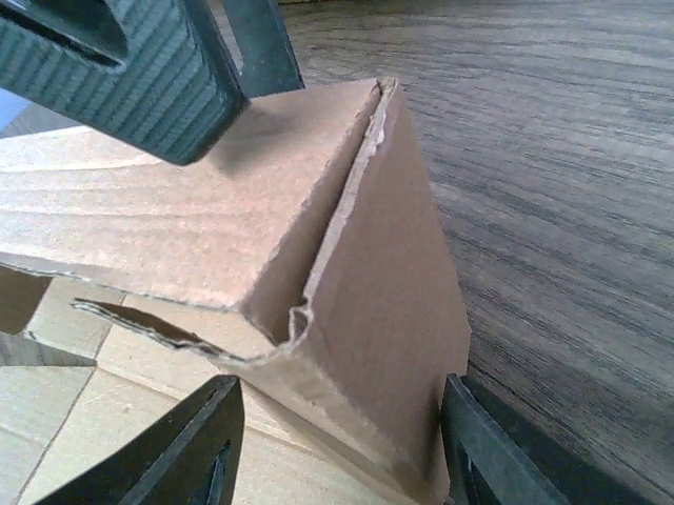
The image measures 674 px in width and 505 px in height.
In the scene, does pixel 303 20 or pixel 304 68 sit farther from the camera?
pixel 303 20

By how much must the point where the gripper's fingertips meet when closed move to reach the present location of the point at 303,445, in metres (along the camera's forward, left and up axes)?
(0.044, 0.012, -0.031)

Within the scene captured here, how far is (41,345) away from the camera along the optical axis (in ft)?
0.746

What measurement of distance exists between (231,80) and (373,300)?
0.039 m

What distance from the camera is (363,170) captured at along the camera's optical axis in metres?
0.061

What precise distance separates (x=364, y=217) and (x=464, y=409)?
0.156ft

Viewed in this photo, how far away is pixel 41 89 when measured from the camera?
59mm

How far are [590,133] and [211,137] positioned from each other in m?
0.154

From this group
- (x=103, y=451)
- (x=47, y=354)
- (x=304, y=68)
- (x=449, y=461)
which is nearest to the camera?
(x=449, y=461)

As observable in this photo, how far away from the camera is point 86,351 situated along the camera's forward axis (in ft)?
0.696

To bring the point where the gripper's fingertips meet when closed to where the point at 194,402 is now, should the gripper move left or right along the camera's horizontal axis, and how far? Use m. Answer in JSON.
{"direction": "left", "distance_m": 0.028}

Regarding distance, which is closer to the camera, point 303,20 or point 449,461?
point 449,461

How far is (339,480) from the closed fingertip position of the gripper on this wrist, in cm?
5.1

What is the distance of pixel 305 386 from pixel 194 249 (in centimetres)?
2.4

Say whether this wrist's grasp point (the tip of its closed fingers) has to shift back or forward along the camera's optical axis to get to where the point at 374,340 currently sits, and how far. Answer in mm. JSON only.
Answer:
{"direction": "back", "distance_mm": 28}

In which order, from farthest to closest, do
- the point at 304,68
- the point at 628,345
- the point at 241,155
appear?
the point at 304,68 → the point at 628,345 → the point at 241,155

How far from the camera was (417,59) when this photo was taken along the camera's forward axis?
0.748ft

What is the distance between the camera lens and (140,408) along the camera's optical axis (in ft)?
0.593

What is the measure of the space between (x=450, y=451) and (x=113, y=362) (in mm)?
176

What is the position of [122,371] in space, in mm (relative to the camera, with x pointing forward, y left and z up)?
(197, 103, -58)

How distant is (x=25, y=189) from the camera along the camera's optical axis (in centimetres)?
9.9

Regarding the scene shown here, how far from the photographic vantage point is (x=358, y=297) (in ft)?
0.202

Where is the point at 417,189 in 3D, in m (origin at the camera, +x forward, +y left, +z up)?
(0.080, -0.016, 0.012)

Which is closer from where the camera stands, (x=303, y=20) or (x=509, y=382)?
(x=509, y=382)

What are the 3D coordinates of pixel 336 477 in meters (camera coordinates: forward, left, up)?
(0.130, 0.000, -0.072)

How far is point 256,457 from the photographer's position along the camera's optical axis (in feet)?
0.477

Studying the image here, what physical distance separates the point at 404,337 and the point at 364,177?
3.4cm
